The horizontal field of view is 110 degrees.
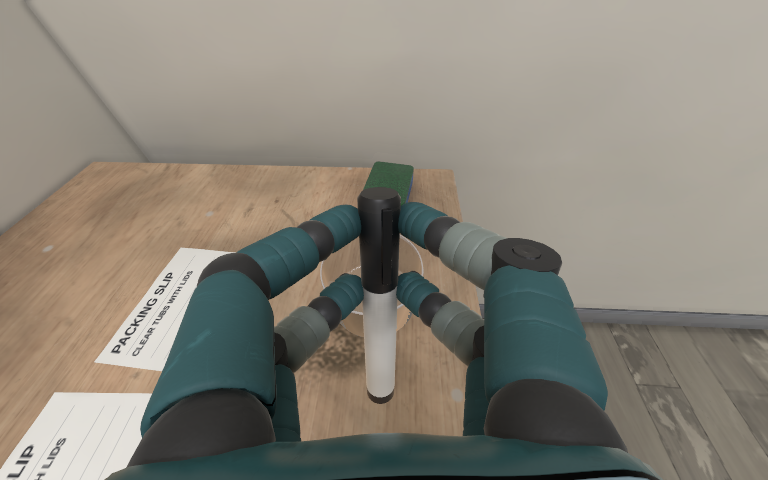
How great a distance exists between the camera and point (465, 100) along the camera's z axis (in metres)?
0.483

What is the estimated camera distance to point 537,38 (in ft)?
1.342

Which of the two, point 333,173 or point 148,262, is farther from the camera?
point 333,173

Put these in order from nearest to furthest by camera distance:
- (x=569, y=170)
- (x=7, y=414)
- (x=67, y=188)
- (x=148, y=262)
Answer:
(x=7, y=414) → (x=148, y=262) → (x=67, y=188) → (x=569, y=170)

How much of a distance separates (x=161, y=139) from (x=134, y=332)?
1.524 ft

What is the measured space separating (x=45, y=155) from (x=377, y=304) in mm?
641

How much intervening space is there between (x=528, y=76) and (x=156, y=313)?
626 millimetres

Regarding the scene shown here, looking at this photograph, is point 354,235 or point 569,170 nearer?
point 354,235

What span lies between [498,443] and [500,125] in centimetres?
57.6

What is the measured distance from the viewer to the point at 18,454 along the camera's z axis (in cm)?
22.6

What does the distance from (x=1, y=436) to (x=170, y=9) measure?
54.0 cm

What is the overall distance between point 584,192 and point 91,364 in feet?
2.853

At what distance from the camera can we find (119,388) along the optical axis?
0.258 metres

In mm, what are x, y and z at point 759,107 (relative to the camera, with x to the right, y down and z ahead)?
(651, -230, 469)

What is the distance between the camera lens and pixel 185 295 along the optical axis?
1.051 ft

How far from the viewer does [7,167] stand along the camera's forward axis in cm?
39.1

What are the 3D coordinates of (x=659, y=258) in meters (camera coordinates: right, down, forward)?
(0.815, 0.055, 0.800)

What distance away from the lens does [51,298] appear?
31.9cm

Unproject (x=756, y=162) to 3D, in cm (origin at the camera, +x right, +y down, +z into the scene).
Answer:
(75.6, -15.7, 54.9)

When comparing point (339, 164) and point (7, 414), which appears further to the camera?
point (339, 164)

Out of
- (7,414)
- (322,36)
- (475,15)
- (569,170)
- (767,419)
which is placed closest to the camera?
(7,414)

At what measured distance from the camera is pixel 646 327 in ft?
3.629

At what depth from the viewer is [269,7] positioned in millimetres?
396
